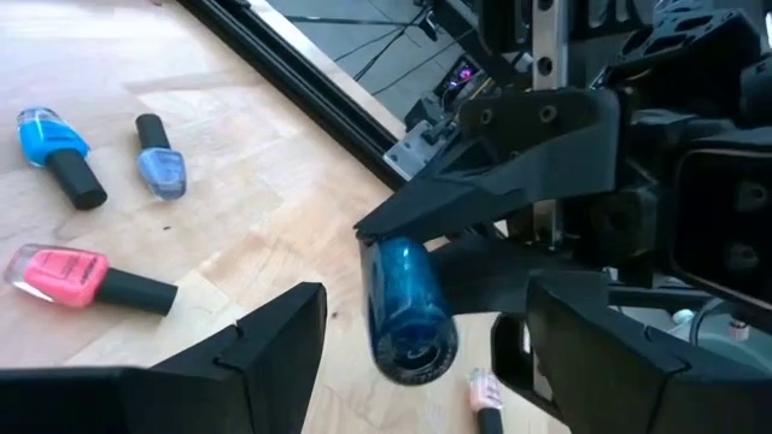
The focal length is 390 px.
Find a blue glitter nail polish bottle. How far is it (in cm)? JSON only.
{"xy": [407, 308], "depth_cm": 8.4}
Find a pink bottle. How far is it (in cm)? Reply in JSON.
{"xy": [72, 275], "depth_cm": 16.6}
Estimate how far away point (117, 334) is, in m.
0.17
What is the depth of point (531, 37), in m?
0.14
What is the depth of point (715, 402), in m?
0.05
